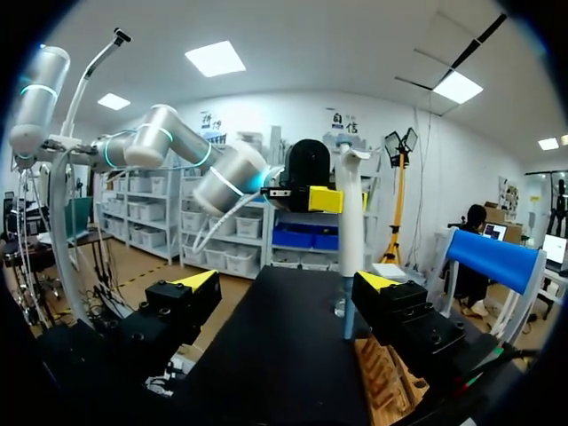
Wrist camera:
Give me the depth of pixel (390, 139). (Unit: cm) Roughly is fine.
Around 182 cm.
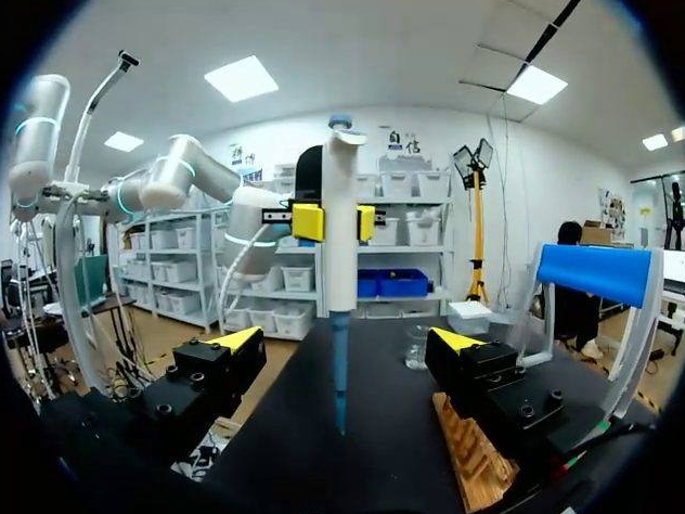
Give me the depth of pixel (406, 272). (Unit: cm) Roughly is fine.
Around 226 cm.
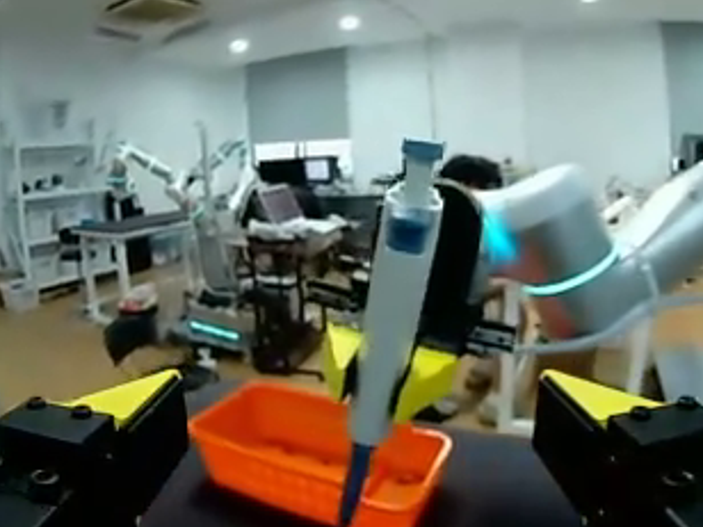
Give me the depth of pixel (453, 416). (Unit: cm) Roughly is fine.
Around 213 cm.
